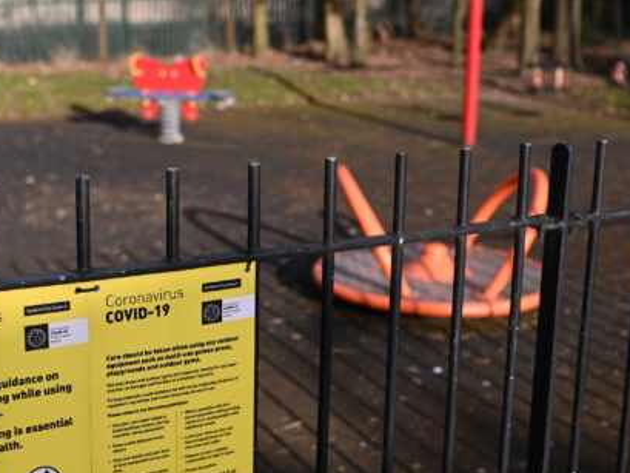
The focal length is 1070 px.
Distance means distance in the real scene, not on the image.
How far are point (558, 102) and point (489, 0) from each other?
46.8ft

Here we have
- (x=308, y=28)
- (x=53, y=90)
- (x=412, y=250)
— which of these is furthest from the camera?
(x=308, y=28)

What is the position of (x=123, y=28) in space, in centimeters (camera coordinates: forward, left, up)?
(2197, 393, 429)

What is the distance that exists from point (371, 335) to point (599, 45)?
22777mm

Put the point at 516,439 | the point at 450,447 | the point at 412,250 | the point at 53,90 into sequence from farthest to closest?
the point at 53,90 > the point at 412,250 > the point at 516,439 > the point at 450,447

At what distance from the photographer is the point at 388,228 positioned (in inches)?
341

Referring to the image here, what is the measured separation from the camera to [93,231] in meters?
8.13

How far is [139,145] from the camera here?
12.6 m

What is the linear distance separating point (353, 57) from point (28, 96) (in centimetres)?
728

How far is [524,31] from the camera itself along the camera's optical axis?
1992cm

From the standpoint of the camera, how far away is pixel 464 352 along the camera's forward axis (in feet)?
18.8

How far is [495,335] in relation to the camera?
19.8ft

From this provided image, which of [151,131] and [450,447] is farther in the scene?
[151,131]

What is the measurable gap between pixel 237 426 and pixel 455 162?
31.9ft

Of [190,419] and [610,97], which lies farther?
[610,97]

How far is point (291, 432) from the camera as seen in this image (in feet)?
15.3

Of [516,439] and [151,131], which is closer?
[516,439]

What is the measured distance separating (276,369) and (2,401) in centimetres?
336

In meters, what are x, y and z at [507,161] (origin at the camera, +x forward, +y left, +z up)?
(11.93, -2.10, 0.83)

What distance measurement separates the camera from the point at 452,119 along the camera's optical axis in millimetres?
15181

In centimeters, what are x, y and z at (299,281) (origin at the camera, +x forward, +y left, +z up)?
(702, 10, -29)

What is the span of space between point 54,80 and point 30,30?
11.9 ft

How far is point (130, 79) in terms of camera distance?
1904 cm
